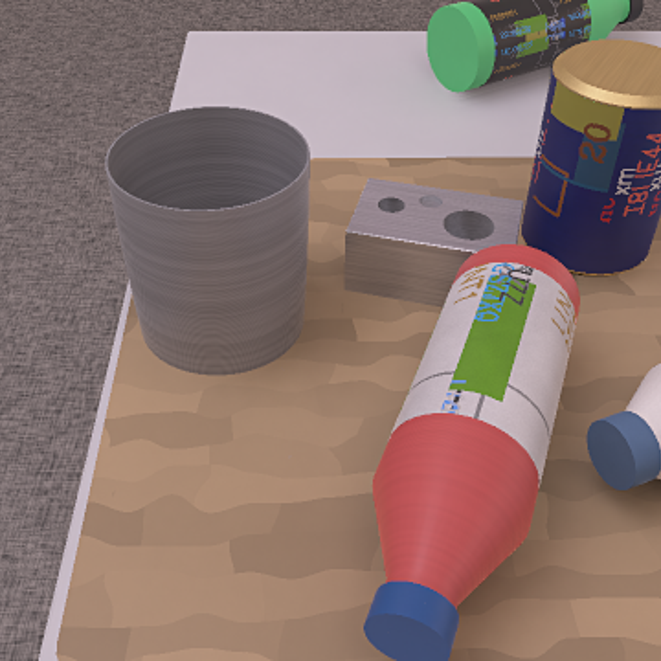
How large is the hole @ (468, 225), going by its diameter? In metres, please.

0.027

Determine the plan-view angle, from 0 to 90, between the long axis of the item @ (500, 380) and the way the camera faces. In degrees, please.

19

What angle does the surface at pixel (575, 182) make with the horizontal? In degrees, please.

90

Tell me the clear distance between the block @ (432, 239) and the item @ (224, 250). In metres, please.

0.024

